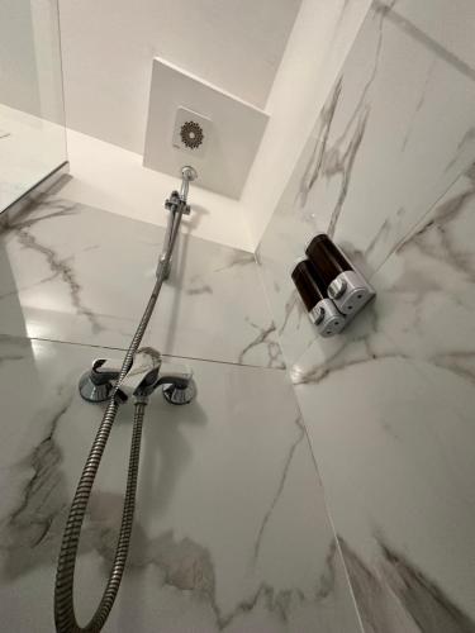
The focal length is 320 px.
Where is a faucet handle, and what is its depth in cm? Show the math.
Position in the image: (141, 374)
Edge pixels: (126, 399), (155, 350)
Size in pixels = √((155 - 126)² + (399 - 350)²) = 57 px
Real size ≈ 10.6 cm
Distance = focal length × real size / size in pixels = 320 × 10.6 / 57 = 59.5 cm
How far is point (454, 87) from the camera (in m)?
0.566
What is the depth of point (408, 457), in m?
0.531
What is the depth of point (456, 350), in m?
0.494
